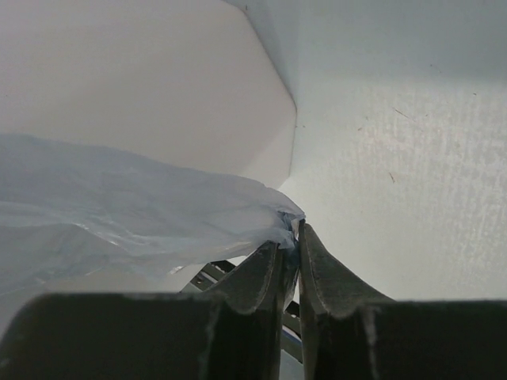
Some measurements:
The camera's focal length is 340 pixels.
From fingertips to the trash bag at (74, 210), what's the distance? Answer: Approx. 83 millimetres
